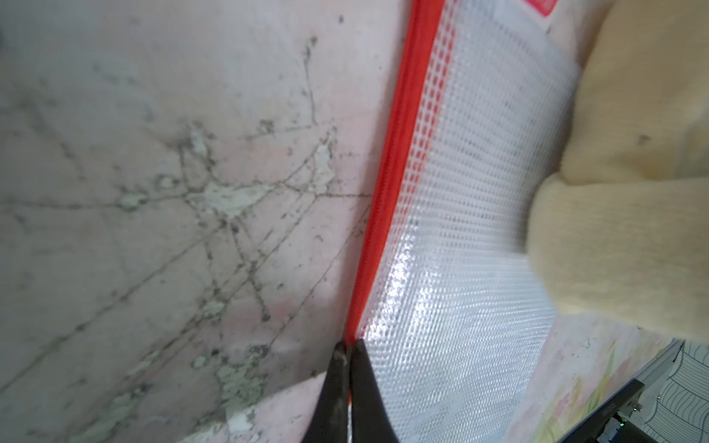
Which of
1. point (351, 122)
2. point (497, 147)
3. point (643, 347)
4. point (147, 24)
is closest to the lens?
point (147, 24)

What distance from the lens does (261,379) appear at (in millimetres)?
83

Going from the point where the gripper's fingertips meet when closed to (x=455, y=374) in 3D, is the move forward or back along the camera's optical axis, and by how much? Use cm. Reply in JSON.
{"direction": "forward", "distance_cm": 3.6}

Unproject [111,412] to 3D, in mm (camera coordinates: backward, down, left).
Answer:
(-66, 49, 64)

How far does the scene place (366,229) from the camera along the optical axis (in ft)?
0.28

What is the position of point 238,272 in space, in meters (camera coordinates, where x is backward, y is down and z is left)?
(-0.070, 0.015, 0.032)

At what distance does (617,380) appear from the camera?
0.31m

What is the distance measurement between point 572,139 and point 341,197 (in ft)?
0.35

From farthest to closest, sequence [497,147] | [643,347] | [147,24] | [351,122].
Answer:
[643,347]
[497,147]
[351,122]
[147,24]

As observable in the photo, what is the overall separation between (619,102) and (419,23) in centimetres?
8.7

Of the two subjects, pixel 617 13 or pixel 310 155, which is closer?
pixel 310 155

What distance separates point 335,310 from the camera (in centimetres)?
8.8

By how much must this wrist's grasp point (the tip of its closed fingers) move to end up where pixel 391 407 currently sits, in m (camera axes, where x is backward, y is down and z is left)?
(-0.021, 0.033, -0.019)

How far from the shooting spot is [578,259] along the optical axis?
0.10 metres

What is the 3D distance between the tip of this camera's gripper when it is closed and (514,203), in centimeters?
9.4

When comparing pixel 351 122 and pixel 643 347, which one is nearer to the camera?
pixel 351 122

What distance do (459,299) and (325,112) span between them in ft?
0.32

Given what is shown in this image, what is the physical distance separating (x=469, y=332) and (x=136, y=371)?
132mm

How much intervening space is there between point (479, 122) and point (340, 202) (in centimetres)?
5.9

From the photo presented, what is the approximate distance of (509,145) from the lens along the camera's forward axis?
10.1cm

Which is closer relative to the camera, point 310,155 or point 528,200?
point 310,155

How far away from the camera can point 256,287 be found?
7.4 cm

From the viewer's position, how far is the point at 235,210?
6.6 cm

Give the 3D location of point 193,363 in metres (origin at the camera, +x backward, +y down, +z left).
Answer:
(-0.072, 0.040, 0.046)

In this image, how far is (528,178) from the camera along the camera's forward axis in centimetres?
11.2

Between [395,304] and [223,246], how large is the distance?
0.07 metres

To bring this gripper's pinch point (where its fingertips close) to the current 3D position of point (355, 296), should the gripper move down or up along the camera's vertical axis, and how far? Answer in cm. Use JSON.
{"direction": "up", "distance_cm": 2.4}
